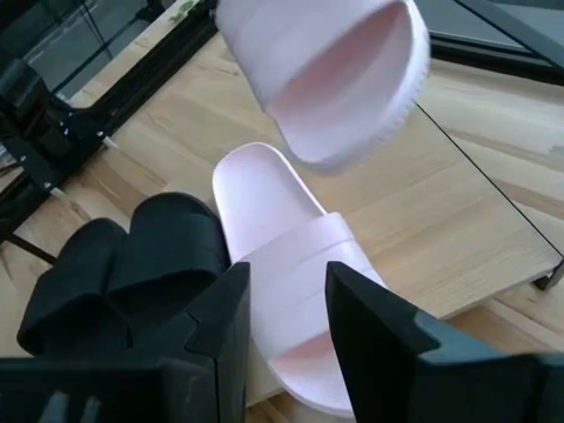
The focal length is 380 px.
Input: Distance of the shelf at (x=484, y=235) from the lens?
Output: approximately 295 millimetres
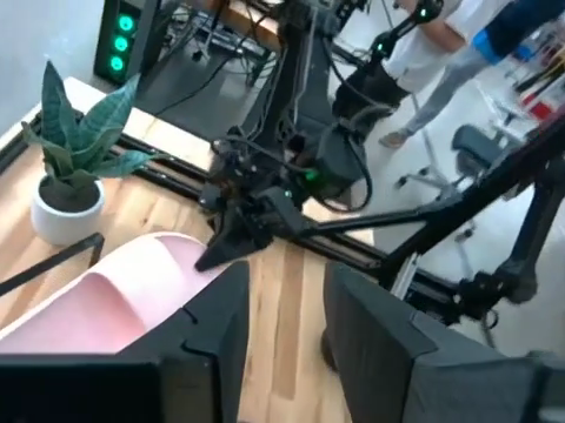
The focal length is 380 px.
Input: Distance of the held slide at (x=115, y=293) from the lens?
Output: approximately 317 millimetres
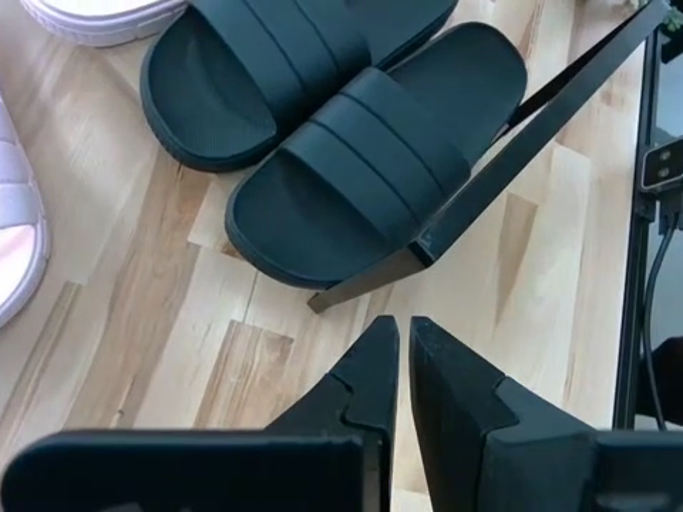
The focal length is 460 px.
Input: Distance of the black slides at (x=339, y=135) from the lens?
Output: approximately 248 millimetres
